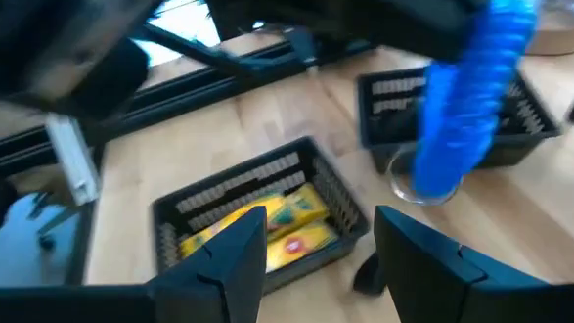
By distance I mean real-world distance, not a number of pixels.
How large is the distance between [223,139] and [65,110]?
12.02 inches

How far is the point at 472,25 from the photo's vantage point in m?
0.070

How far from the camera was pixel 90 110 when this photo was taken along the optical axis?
0.108 meters

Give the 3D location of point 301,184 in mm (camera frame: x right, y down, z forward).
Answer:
(15, 23, 312)

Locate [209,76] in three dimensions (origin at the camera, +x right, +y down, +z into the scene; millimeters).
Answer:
(-115, -127, 479)

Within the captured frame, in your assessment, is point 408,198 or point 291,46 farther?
point 291,46

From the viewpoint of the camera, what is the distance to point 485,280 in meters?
0.057

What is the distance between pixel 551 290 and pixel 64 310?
0.198ft

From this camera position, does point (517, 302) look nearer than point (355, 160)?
Yes

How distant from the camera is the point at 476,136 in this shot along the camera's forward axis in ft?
0.196

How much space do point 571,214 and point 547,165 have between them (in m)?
0.052

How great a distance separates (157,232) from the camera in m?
0.258

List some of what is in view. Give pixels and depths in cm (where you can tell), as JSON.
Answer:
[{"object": "black basket", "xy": [331, 199], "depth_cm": 27.5}, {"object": "band", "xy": [466, 104]}]

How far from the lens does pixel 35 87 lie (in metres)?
0.087

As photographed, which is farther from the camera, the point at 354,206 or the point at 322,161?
the point at 322,161

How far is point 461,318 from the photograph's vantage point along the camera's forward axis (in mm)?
59

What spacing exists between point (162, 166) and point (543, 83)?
456 millimetres

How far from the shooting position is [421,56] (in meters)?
0.079
